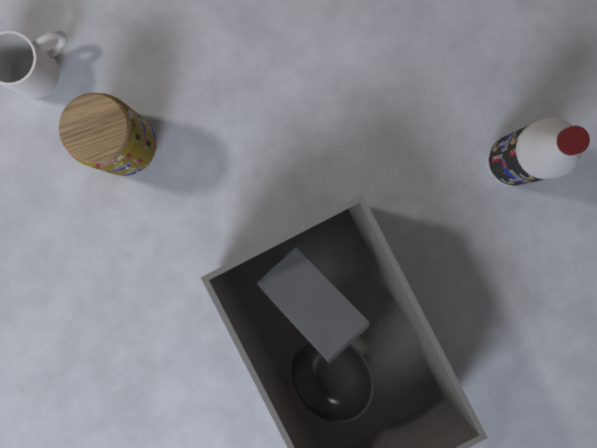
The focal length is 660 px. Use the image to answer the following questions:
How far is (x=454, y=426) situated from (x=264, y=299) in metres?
0.29

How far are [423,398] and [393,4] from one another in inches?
21.07

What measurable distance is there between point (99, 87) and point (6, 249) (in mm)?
253

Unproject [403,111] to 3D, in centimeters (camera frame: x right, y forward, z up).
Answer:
(14.3, 89.7, 15.3)

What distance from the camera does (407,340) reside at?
89.0cm

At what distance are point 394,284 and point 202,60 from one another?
39.6 centimetres

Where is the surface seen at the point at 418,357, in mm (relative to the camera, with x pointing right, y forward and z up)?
(162, 889, -180)

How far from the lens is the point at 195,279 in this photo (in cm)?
89.2

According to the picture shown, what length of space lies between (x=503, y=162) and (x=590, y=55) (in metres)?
0.22

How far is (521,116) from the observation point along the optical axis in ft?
2.94

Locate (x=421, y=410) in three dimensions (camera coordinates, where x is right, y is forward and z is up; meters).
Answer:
(0.165, 0.885, -0.250)

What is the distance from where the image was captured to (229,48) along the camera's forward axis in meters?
0.90

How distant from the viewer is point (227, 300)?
30.94 inches

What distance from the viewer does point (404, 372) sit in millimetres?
889

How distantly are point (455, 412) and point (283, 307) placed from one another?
10.24 inches

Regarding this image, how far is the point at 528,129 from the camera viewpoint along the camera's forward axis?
75.3 centimetres

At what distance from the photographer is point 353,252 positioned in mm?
891

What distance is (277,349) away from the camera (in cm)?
88.9
